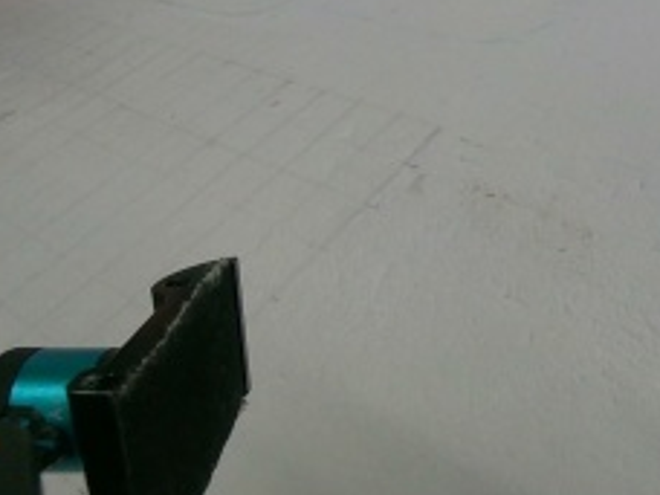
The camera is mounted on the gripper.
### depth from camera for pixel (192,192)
about 0.238m

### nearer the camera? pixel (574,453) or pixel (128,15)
pixel (574,453)

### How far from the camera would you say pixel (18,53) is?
about 0.348m

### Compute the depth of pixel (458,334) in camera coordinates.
about 0.171m

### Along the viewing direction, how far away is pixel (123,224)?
about 0.233m

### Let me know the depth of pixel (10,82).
about 0.327m

